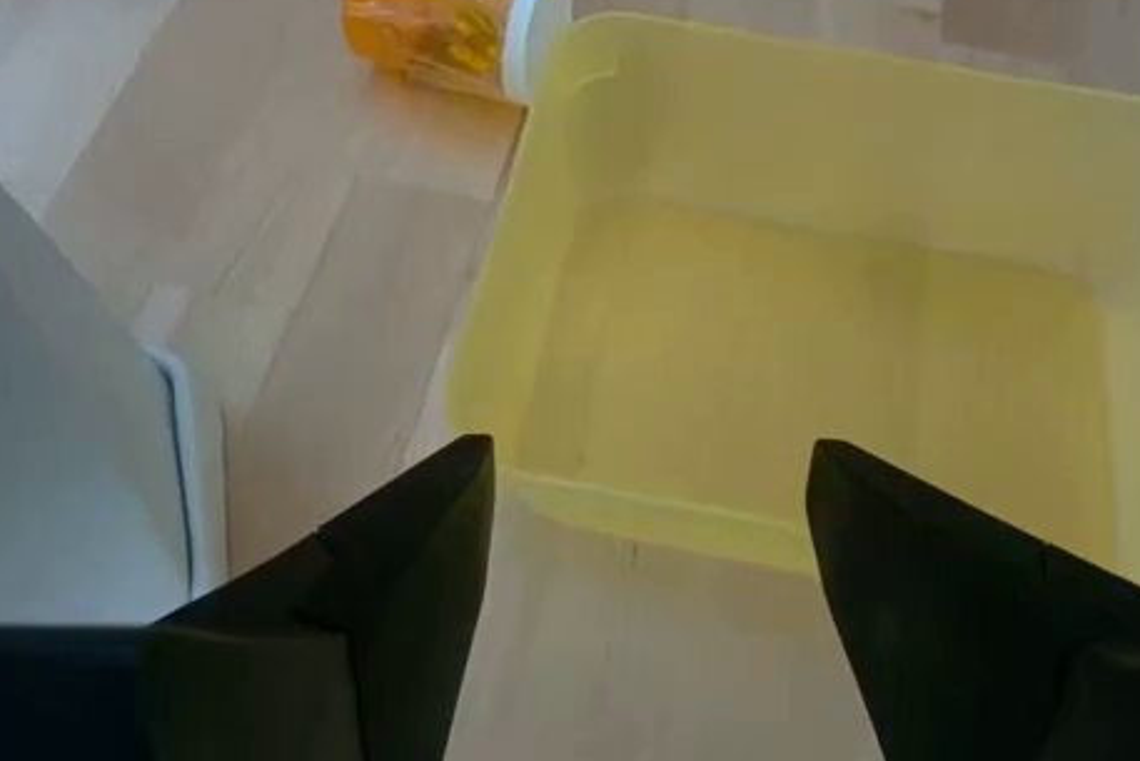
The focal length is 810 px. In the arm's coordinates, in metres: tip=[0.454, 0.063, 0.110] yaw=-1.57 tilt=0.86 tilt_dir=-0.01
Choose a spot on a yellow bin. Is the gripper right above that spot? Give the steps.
Yellow bin: at (901, 310)
Where the gripper would land: (613, 628)
Error right in the image ~ 0.091 m
Error up in the image ~ 0.093 m
Image right, in the arm's axes = (cos(yaw), sin(yaw)) = (cos(-1.57), sin(-1.57)) = (0.001, -1.000)
Image up, in the arm's axes = (-sin(yaw), cos(yaw)) = (1.000, 0.001)
Move = error right * image right + error up * image up = 0.091 * (0.001, -1.000) + 0.093 * (1.000, 0.001) = (0.093, -0.091) m
New position = tip + move = (0.454, 0.063) + (0.093, -0.091) = (0.547, -0.028) m
Distance to move = sqrt(0.093**2 + (-0.091)**2) = 0.130 m
Lined up (within 0.02 m)? 0.130 >= 0.02, so no
